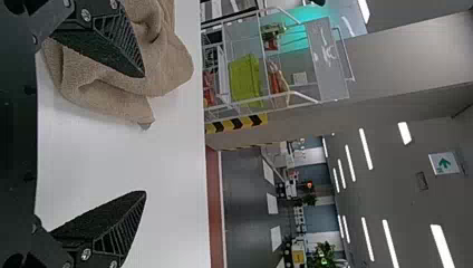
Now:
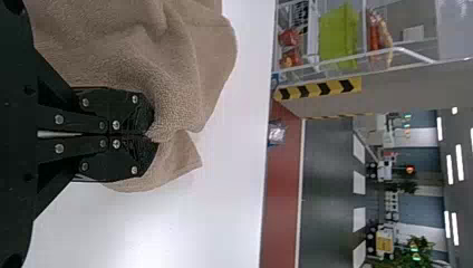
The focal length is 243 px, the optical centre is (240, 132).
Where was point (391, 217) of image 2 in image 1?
[300, 229]
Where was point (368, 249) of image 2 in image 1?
[287, 265]
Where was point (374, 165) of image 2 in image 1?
[282, 185]
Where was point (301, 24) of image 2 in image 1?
[211, 64]
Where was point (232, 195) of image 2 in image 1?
[186, 247]
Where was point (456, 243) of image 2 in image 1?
[349, 241]
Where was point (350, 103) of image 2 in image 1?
[260, 134]
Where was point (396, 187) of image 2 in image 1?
[301, 201]
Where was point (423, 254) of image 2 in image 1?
[328, 257]
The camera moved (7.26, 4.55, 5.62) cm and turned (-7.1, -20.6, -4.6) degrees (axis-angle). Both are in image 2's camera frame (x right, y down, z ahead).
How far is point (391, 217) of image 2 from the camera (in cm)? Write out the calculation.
Same point in image 1: (300, 229)
Lens distortion: small
With the camera's turn undone = (300, 229) rotated by (7.1, 20.6, 4.6) degrees = (393, 217)
Disparity in x = 393 − 391 = 2 px, too small to triangulate
Estimated depth ≈ 986.0 cm
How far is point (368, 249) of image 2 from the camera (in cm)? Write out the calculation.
Same point in image 1: (287, 265)
Lens distortion: small
With the camera's turn undone = (287, 265) rotated by (7.1, 20.6, 4.6) degrees = (371, 250)
Disparity in x = 371 − 368 = 3 px, too small to triangulate
Estimated depth ≈ 704.3 cm
